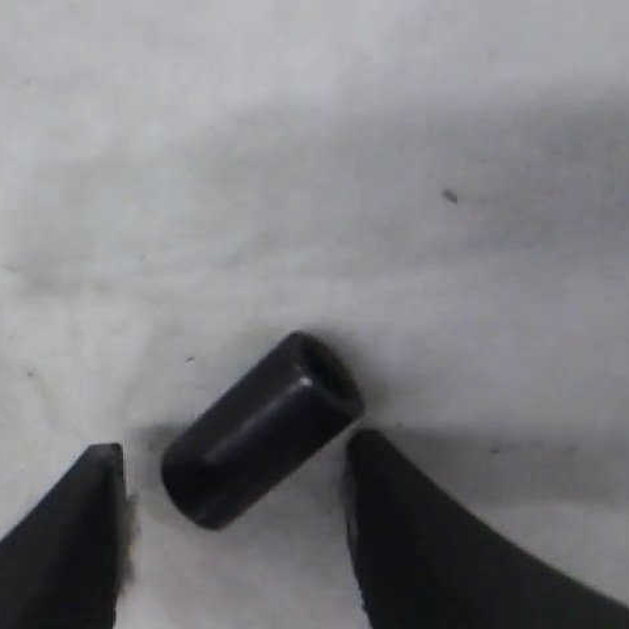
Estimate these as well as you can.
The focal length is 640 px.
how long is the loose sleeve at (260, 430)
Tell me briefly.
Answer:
Best guess, 3.7 cm.
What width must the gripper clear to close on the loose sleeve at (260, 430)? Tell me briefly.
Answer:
1.7 cm wide.
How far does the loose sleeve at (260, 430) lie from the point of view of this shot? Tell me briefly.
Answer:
The camera is 10.4 cm from the loose sleeve at (260, 430).
